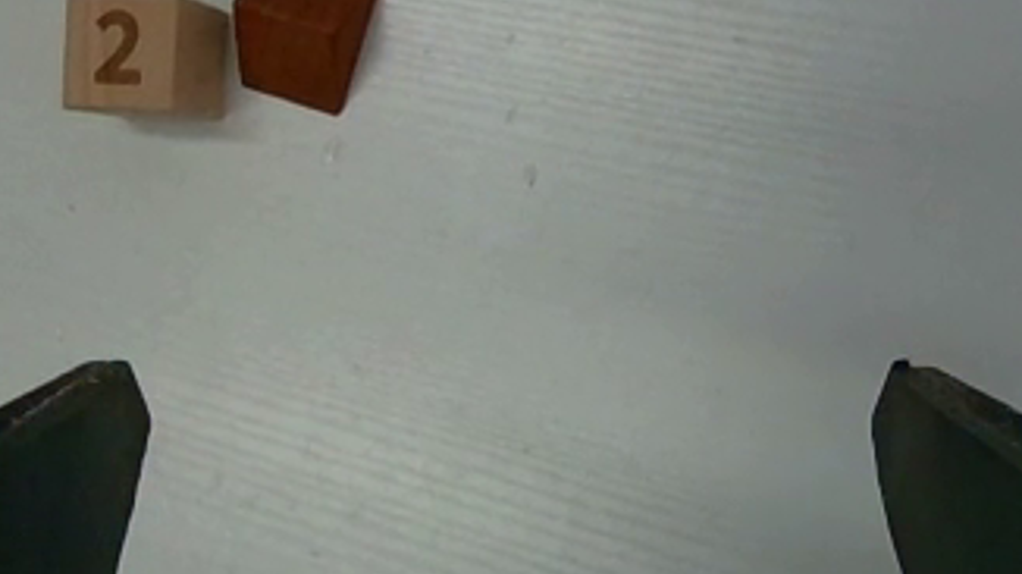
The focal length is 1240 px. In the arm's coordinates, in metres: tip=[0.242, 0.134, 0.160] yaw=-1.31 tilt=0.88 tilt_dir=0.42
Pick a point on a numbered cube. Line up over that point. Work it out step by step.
Numbered cube: at (145, 51)
Going straight down, the gripper lands at: (640, 304)
Offset right in the image ≈ -0.117 m
Offset up in the image ≈ 0.063 m
Image right, in the arm's axes = (cos(yaw), sin(yaw)) = (cos(-1.31), sin(-1.31)) = (0.258, -0.966)
Image up, in the arm's axes = (-sin(yaw), cos(yaw)) = (0.966, 0.258)
Move = offset right × image right + offset up × image up = -0.117 × (0.258, -0.966) + 0.063 × (0.966, 0.258) = (0.031, 0.129) m
New position = tip + move = (0.242, 0.134) + (0.031, 0.129) = (0.273, 0.263) m
Length of the move = √(0.031² + 0.129²) = 0.133 m
Lined up before moving (within 0.02 m)? 0.133 ≥ 0.02, so no
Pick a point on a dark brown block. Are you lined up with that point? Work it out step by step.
Dark brown block: at (305, 4)
Going straight down, the gripper lands at: (640, 304)
Offset right in the image ≈ -0.080 m
Offset up in the image ≈ 0.075 m
Image right, in the arm's axes = (cos(yaw), sin(yaw)) = (cos(-1.31), sin(-1.31)) = (0.258, -0.966)
Image up, in the arm's axes = (-sin(yaw), cos(yaw)) = (0.966, 0.258)
Move = offset right × image right + offset up × image up = -0.080 × (0.258, -0.966) + 0.075 × (0.966, 0.258) = (0.052, 0.097) m
New position = tip + move = (0.242, 0.134) + (0.052, 0.097) = (0.294, 0.231) m
Length of the move = √(0.052² + 0.097²) = 0.110 m
Lined up (within 0.02 m)? 0.110 ≥ 0.02, so no
